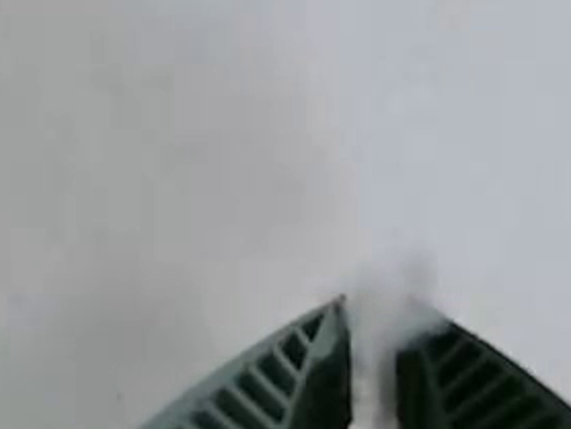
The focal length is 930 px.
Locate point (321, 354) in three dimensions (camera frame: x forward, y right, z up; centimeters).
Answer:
(11.6, 0.4, -1.7)

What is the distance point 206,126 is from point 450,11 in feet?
0.141

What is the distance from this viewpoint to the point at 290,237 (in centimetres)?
14.5

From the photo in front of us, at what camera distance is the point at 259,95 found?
0.145m

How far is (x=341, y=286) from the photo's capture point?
14.5 cm

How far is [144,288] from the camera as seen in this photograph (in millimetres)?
145

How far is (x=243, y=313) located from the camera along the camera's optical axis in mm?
145

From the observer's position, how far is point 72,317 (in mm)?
145

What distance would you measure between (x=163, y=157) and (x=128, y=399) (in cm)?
3.6

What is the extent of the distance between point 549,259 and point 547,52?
0.110 ft

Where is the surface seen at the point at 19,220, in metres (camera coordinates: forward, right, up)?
(0.144, -0.039, -0.001)

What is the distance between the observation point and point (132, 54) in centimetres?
14.5

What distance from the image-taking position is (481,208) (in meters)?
0.146

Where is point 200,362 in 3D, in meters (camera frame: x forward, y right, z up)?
(0.145, -0.013, -0.022)

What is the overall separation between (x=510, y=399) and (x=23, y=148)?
80 millimetres

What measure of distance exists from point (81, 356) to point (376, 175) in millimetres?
52

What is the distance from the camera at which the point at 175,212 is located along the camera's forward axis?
14.5 cm
